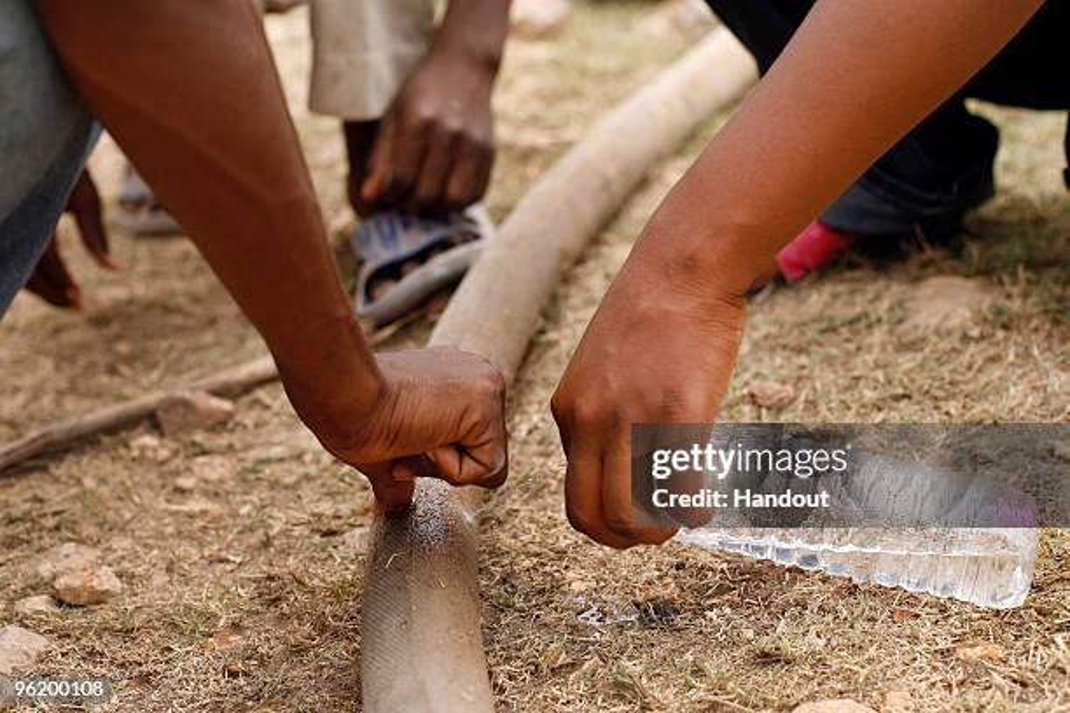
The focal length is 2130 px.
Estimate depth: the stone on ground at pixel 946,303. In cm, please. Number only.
132.1
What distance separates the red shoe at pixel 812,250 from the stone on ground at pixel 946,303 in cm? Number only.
10.7
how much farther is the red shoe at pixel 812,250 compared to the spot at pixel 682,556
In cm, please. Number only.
30.8
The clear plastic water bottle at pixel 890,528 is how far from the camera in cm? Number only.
106.6
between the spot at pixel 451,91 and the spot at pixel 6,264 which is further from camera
spot at pixel 451,91
